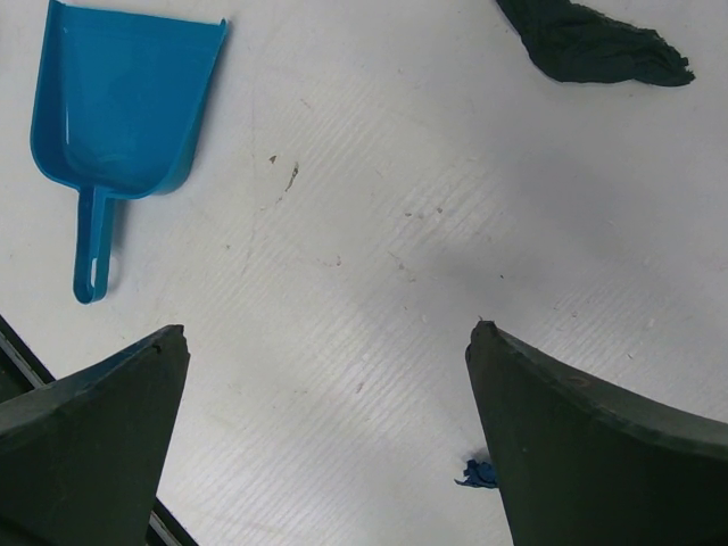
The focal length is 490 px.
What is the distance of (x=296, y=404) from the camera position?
0.295m

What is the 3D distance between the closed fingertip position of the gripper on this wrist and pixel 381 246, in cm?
12.9

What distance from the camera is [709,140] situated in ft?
0.752

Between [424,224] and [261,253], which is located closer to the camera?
[424,224]

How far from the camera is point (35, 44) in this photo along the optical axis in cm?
31.8

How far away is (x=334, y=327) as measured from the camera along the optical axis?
28.4 centimetres

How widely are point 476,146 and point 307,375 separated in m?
0.160

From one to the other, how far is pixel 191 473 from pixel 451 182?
251 mm

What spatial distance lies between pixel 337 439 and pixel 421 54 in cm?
22.0

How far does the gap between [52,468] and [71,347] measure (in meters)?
0.311

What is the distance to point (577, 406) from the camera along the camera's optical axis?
0.090 meters

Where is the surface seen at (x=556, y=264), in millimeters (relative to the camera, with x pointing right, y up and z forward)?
(95, 5, 250)

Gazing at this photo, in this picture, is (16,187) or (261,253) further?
(16,187)

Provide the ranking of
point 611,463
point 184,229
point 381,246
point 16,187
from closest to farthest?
point 611,463 → point 381,246 → point 184,229 → point 16,187

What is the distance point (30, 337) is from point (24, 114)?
162 mm

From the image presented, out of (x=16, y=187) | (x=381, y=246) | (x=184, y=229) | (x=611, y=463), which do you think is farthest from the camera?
(x=16, y=187)

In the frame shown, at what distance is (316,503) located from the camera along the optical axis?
0.298m

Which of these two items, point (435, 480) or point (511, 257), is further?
point (435, 480)

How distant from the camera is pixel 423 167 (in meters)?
0.262

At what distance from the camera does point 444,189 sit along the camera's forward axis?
0.261 m

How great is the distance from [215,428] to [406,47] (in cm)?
25.5

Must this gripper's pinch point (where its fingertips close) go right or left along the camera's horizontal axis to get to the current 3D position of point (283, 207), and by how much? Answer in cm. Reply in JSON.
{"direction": "left", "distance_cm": 3.5}

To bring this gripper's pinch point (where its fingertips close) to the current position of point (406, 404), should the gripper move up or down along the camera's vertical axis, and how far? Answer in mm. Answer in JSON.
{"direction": "down", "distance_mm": 56}

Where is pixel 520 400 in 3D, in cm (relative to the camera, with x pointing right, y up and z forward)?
(3.4, -2.8, 11.0)

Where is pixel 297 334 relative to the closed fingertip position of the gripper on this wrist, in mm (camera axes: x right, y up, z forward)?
(-28, -19, 141)

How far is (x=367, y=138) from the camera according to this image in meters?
0.268

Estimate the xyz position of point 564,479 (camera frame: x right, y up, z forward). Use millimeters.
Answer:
(36, -37, 90)
